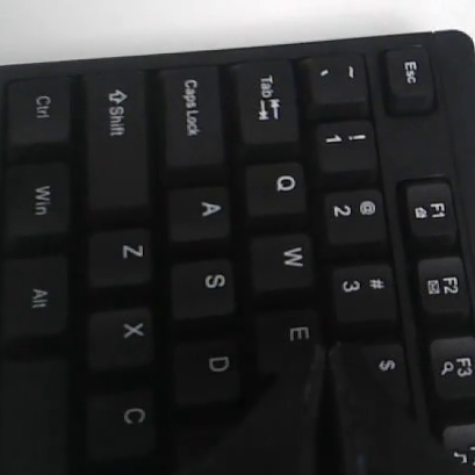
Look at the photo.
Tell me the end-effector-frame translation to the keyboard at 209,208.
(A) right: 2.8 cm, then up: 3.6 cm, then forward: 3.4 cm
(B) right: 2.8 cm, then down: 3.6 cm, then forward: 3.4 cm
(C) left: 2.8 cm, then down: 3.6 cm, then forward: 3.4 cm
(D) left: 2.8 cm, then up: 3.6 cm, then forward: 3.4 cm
D
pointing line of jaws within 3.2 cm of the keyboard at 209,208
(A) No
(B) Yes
A
